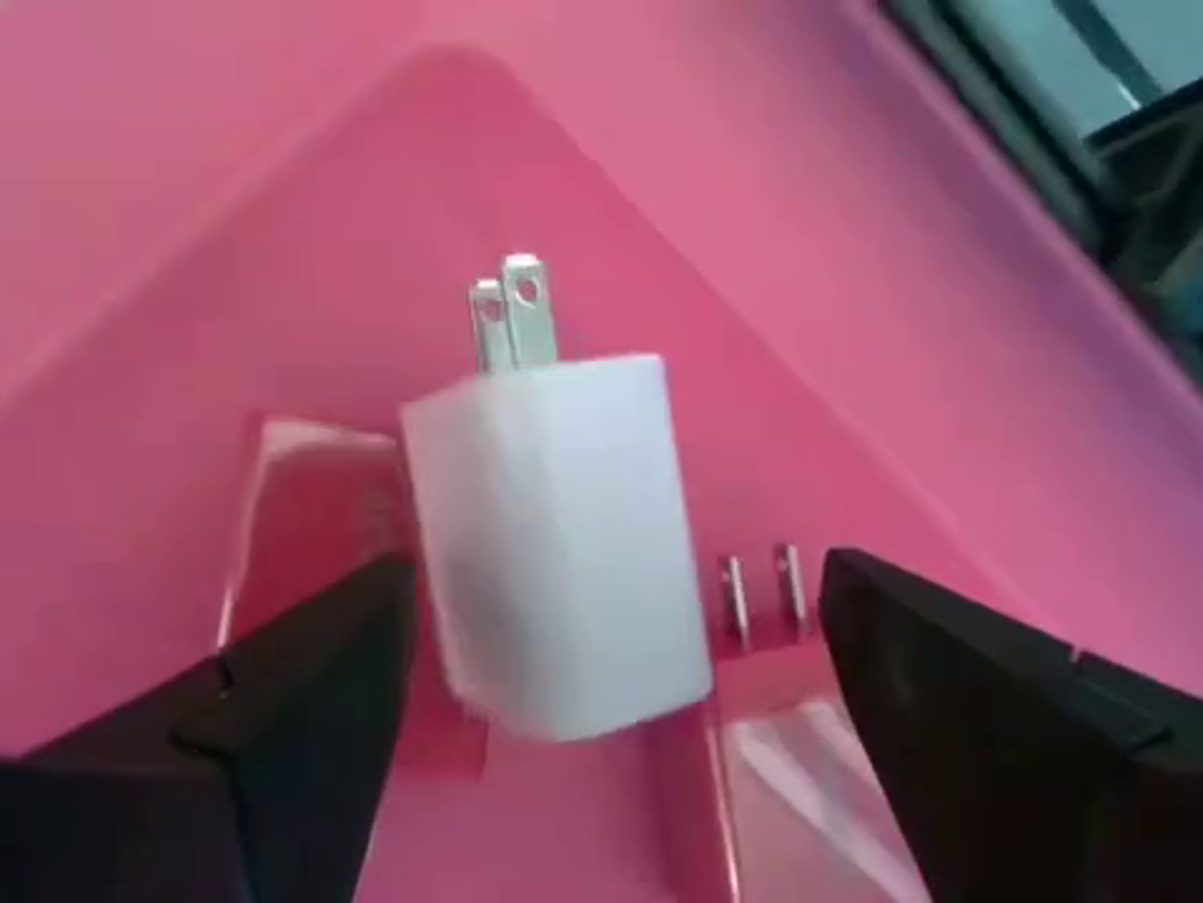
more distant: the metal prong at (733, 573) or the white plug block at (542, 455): metal prong
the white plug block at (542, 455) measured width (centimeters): 3.6
